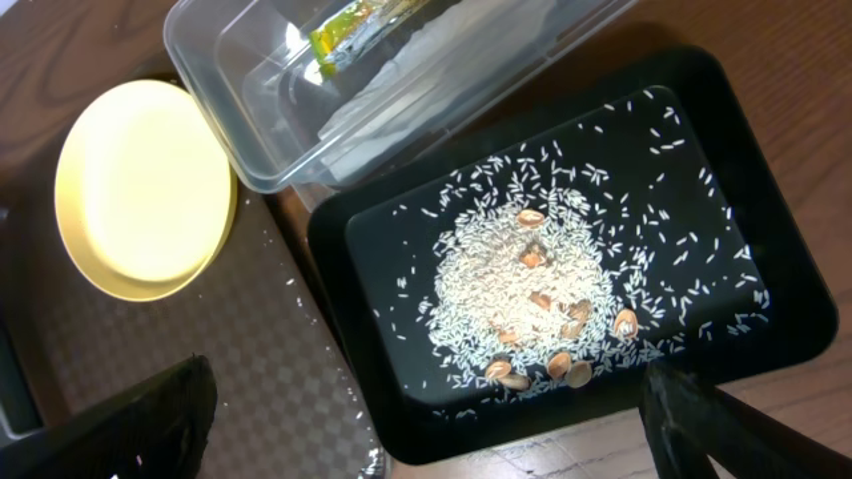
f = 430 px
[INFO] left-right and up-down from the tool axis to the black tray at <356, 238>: Left 5.2 cm and down 6.6 cm.
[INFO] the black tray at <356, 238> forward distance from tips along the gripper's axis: 22.6 cm.
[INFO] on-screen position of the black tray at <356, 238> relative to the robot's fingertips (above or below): Above.
